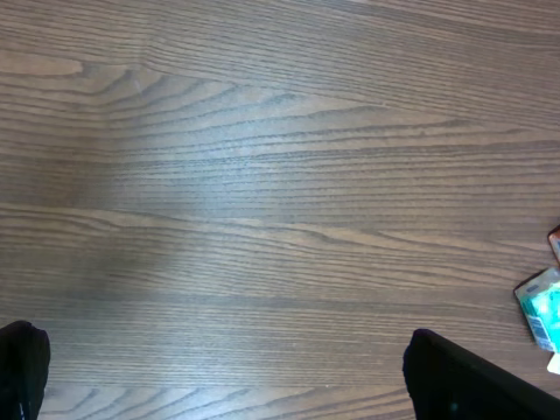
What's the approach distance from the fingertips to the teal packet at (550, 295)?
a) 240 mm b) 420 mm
a) 240 mm

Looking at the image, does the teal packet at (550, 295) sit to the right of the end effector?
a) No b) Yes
b) Yes

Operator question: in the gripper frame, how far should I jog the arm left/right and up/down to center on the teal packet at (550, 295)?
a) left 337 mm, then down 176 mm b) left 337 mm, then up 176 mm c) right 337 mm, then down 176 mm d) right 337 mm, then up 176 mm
c) right 337 mm, then down 176 mm

